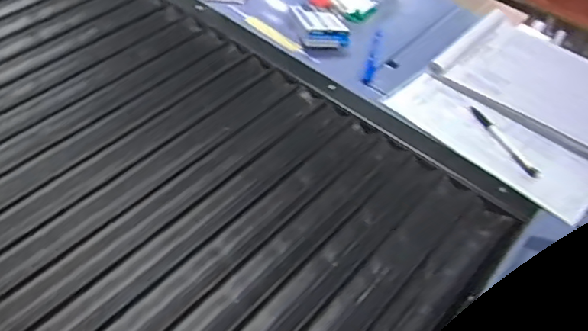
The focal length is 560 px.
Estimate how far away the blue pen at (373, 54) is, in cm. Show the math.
Edge pixels: (380, 29), (366, 85)
Physical span across the view ≈ 9.1 cm
Span in pixels = √((380 - 366)² + (85 - 29)²) = 58 px
Distance from the camera = focal length × physical span / span in pixels = 560 × 9.1 / 58 = 87.9 cm
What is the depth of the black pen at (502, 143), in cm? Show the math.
Edge pixels: (468, 107), (538, 177)
Physical span across the view ≈ 13.9 cm
Span in pixels = √((538 - 468)² + (177 - 107)²) = 99 px
Distance from the camera = focal length × physical span / span in pixels = 560 × 13.9 / 99 = 78.6 cm
